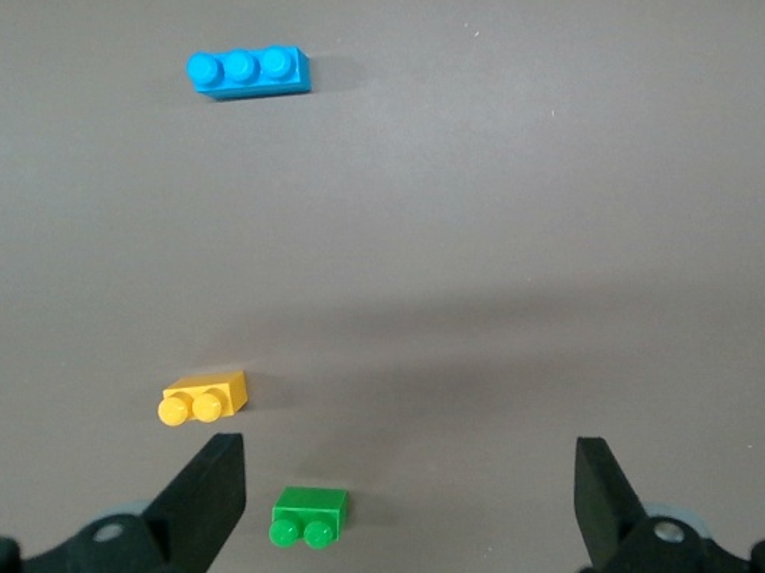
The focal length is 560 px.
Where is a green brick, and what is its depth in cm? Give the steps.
Pixel: (310, 517)
Endpoints: (272, 514), (344, 520)
Size in pixels = √((344 − 272)² + (520 − 514)²) = 72 px
Actual size ≈ 6.7 cm
Depth = focal length × actual size ÷ size in pixels = 560 × 6.7 ÷ 72 = 52.1 cm
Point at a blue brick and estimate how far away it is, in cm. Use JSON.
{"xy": [248, 73], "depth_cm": 47.5}
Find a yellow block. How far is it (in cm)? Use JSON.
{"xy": [204, 400], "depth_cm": 49.7}
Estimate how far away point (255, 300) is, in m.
0.542
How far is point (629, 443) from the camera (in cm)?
55.2
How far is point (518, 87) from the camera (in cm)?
52.5
